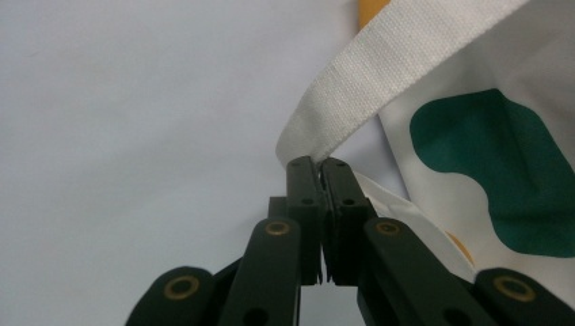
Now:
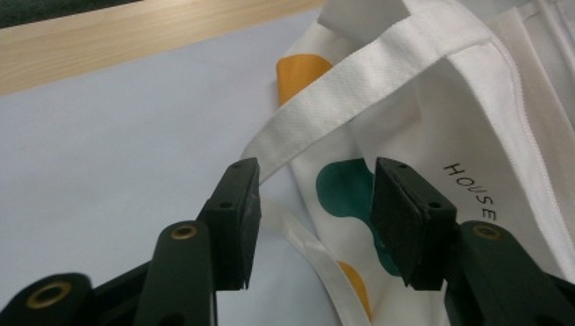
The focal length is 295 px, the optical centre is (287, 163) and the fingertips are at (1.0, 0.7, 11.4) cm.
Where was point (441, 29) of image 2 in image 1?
out of view
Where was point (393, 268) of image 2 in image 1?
[517, 243]
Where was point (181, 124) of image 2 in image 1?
[235, 43]
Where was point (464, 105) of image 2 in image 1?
out of view
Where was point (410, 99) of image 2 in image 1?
out of view
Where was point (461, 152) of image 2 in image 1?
out of view
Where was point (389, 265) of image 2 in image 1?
[511, 239]
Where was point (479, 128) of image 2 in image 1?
out of view
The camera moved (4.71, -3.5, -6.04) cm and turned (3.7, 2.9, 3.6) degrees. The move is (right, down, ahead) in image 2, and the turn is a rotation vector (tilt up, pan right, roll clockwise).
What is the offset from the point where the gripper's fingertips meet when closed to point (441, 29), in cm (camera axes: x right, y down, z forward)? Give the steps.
In image 1: out of view, so can't triangulate
Estimated depth ≈ 11.9 cm
Right of the camera = (x − centre x) × depth / focal length = (441 − 287) × 11.9 / 295 = 6.2 cm
Down from the camera = (y − centre y) × depth / focal length = (29 − 163) × 11.9 / 295 = -5.4 cm
From the fingertips = (right, down, depth) − fingertips = (6.2, -5.4, 11.9) − (1.0, 0.7, 11.4) = (5.2, -6.1, 0.5) cm
Between the fingers? no
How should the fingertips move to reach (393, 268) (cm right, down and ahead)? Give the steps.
In image 1: (517, 243)
Lens distortion: small
Without the rotation = (517, 243) rotated by (-3.7, -2.9, -3.6) degrees = (503, 246)
Disparity in x = 503 − 393 = 110 px
Pixels from centre = 503 − 287 = 216 px
Depth = (focal length × move right − pixels from centre × move ahead) / disparity = (295 × 4.71 − 216 × (-6.04)) / 110 = (1389.45 − (-1304.64)) / 110 = 2694.09 / 110 = 24.5 cm
Right of the camera = (x − centre x) × depth / focal length = (393 − 287) × 24.5 / 295 = 8.8 cm
Down from the camera = (y − centre y) × depth / focal length = (268 − 163) × 24.5 / 295 = 8.7 cm
From the fingertips = (right, down, depth) − fingertips = (8.8, 8.7, 24.5) − (1.0, 0.7, 11.4) = (7.8, 8.0, 13.1) cm
Between the fingers? no
